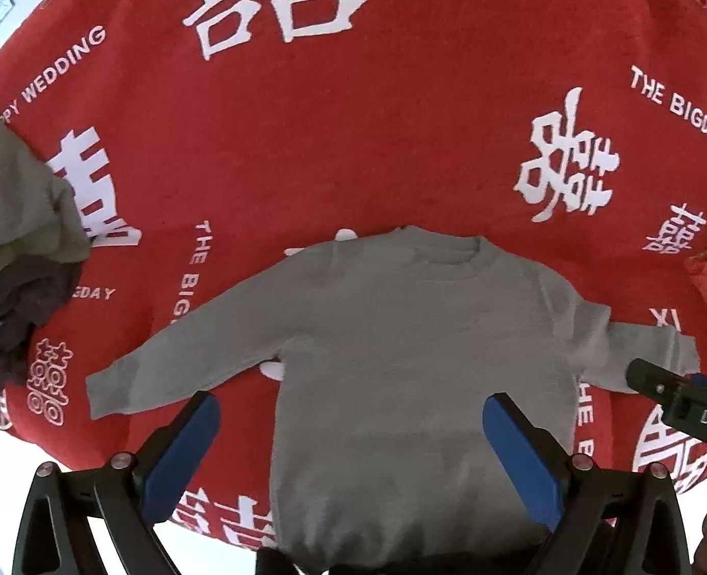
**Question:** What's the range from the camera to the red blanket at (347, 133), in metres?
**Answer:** 0.359 metres.

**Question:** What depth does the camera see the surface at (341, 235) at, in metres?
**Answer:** 0.490 metres.

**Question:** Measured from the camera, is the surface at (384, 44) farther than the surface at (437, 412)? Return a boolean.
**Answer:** False

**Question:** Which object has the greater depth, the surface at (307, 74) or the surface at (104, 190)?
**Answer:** The surface at (104, 190).

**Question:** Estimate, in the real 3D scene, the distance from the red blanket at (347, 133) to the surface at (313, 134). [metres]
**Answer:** 0.042 metres.

